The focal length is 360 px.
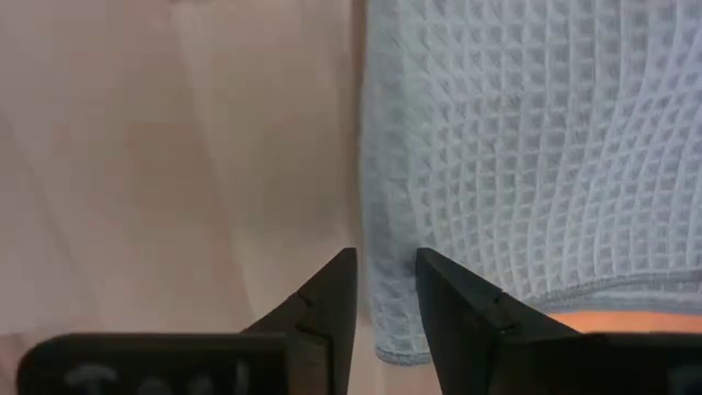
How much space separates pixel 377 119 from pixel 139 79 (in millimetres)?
65

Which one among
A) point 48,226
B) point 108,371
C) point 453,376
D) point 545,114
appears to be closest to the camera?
point 108,371

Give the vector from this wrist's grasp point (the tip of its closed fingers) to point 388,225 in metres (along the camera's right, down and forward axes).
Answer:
(0.001, -0.010, 0.008)

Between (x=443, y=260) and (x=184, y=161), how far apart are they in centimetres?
7.7

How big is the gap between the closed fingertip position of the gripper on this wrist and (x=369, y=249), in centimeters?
1.1

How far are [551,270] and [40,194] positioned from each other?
0.170m

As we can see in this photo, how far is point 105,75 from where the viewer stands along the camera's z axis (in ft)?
0.292

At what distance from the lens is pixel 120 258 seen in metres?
0.105

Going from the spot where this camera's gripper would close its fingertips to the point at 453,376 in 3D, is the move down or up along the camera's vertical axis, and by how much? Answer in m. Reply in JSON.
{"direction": "down", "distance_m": 0.020}

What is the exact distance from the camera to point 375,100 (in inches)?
4.13

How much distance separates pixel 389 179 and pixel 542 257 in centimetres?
7.2

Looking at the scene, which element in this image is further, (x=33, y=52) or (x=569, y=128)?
(x=569, y=128)

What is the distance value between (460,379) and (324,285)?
34mm

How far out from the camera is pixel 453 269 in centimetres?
8.8

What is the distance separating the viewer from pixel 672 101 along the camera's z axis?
0.410ft

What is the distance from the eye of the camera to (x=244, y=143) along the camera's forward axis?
10.4 cm

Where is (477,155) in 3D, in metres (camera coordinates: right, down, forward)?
(0.041, -0.015, 0.118)

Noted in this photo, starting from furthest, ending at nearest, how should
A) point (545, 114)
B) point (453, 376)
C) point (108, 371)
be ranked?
point (545, 114)
point (453, 376)
point (108, 371)

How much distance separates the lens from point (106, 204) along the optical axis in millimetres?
99

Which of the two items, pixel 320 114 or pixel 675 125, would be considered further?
pixel 675 125

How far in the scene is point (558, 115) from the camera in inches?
4.67

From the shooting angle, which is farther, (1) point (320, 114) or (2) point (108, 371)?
(1) point (320, 114)

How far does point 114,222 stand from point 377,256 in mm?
80

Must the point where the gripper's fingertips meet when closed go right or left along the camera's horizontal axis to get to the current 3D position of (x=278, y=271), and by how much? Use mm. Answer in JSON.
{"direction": "left", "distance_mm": 36}

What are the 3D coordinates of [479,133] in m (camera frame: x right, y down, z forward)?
(0.041, -0.022, 0.116)

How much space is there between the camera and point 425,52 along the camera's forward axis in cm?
10.3

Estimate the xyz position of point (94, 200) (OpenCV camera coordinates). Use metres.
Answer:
(-0.072, 0.000, 0.098)
